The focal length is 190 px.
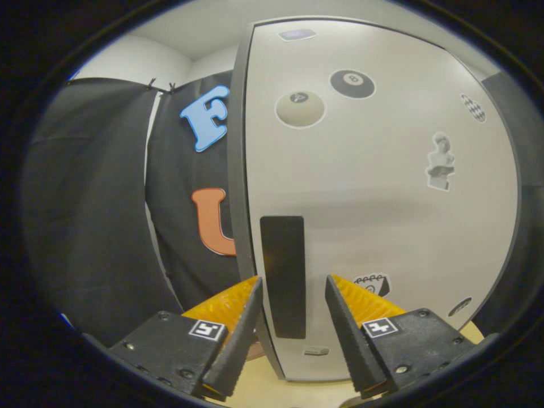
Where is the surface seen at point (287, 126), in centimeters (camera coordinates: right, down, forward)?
(1.1, -7.3, 13.8)

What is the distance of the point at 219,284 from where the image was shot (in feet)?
2.554

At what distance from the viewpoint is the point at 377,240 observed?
12.5cm

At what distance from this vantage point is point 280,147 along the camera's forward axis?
14.1 cm

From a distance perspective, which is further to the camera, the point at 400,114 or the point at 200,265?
the point at 200,265

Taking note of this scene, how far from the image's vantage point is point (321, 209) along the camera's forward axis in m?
0.135

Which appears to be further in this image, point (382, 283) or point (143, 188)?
point (143, 188)

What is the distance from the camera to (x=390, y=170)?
0.394 feet

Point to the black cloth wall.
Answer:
[89, 215]

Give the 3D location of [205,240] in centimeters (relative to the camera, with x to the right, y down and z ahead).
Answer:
(-30.2, 18.4, 78.6)

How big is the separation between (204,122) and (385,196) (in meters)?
0.945

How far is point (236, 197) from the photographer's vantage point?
0.154 metres

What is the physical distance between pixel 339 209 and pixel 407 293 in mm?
124

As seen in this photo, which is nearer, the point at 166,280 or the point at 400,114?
the point at 400,114

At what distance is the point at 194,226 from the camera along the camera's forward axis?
2.627 ft

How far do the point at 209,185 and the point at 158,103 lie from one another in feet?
2.654

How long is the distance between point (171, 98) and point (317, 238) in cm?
131.0

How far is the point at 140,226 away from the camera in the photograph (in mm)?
749
